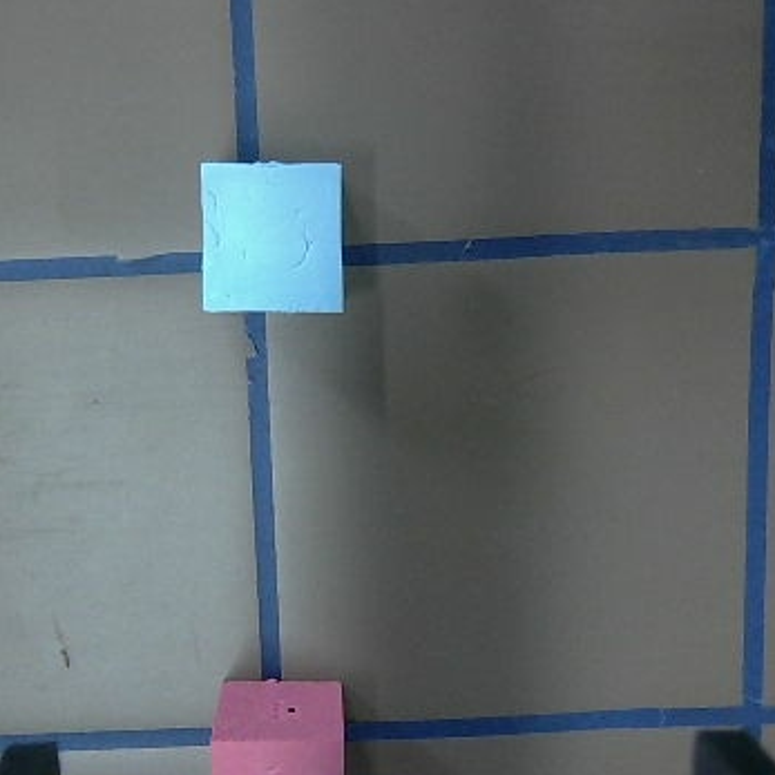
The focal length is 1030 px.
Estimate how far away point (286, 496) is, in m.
0.508
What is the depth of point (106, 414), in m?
0.503
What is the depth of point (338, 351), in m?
0.497
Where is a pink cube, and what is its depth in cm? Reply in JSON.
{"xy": [275, 751], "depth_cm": 47.5}
